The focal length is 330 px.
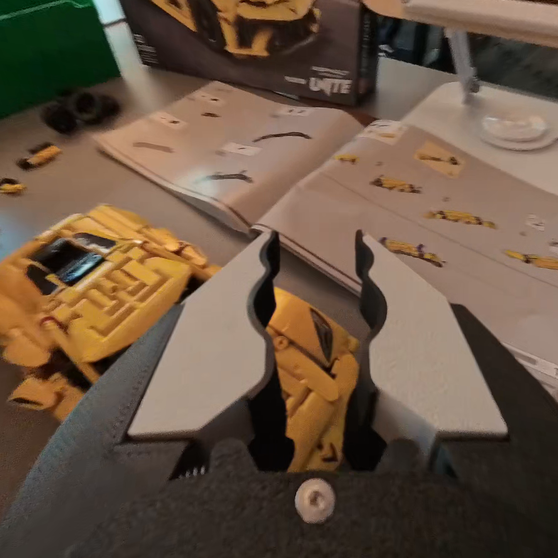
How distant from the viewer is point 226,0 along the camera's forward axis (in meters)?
0.41

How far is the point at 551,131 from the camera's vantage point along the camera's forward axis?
0.32 meters

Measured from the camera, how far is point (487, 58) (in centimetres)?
178.5

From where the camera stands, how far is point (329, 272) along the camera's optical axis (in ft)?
0.82

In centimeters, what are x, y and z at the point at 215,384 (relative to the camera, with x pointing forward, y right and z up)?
(7.5, -1.2, -2.2)

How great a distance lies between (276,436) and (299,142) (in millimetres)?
285

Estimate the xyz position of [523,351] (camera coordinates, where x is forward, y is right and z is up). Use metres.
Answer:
(0.199, 0.161, -0.047)

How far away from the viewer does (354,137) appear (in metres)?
0.35

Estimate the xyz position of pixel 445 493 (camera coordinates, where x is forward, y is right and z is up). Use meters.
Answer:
(0.048, 0.025, -0.032)

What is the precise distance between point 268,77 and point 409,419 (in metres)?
0.49

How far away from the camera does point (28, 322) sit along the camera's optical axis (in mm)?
225

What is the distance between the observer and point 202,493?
53mm

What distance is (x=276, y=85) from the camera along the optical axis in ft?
1.47

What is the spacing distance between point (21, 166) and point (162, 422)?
1.536 feet

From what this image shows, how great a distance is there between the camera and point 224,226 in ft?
1.05
